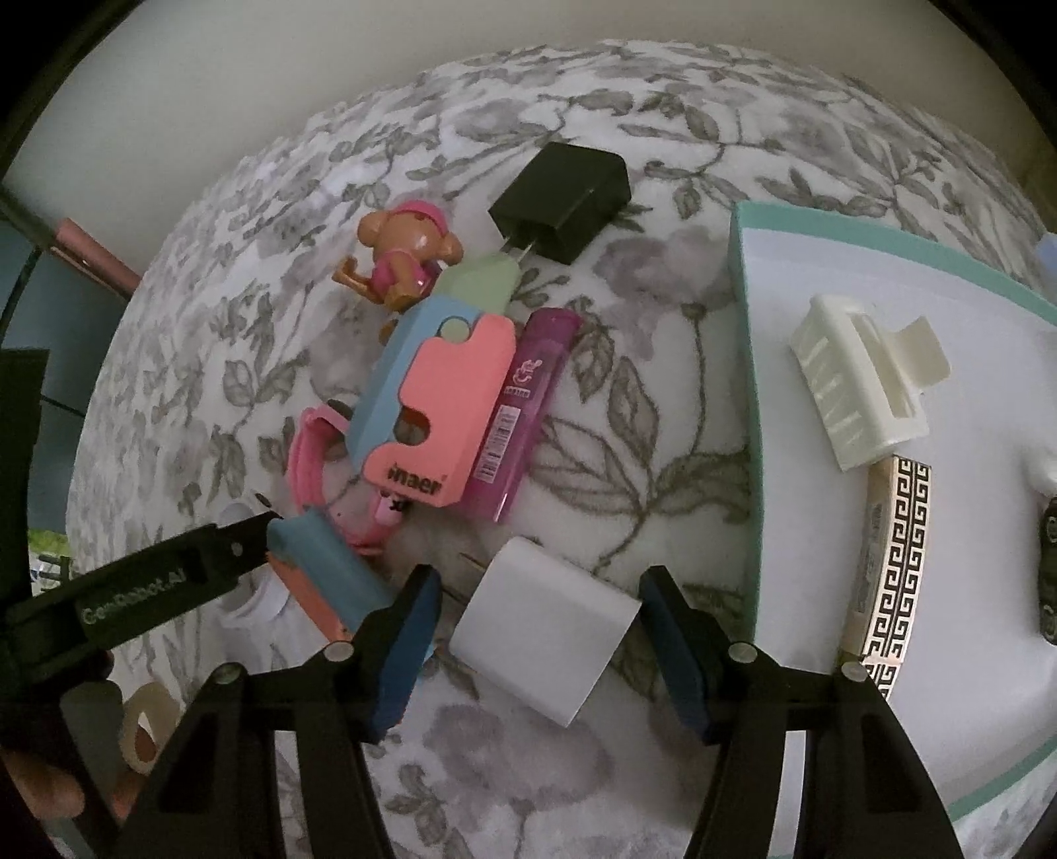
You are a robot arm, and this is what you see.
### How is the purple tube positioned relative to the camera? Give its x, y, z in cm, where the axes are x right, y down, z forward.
[-0.4, -1.8, 13.1]

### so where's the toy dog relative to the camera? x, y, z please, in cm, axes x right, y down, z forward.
[-5.2, -7.5, 13.2]

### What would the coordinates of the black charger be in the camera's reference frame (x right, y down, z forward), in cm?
[1.0, -10.3, 13.2]

